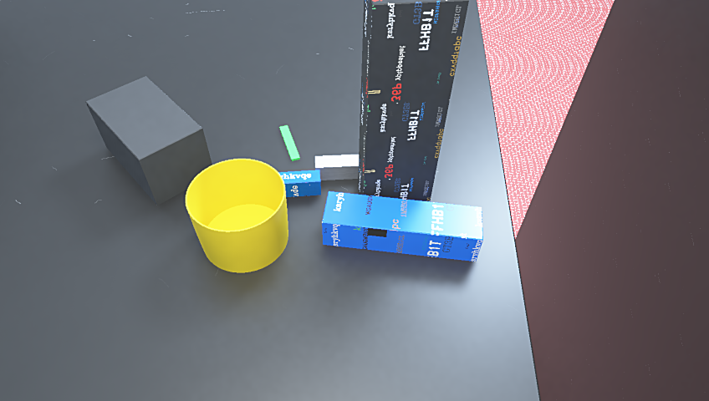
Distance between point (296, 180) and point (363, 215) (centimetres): 10
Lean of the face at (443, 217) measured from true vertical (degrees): 90
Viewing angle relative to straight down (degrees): 41
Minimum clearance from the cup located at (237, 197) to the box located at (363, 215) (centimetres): 4
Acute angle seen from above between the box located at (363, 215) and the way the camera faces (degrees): 84
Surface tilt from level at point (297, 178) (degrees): 2
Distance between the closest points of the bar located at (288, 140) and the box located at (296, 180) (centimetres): 4
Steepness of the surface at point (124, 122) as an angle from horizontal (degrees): 0
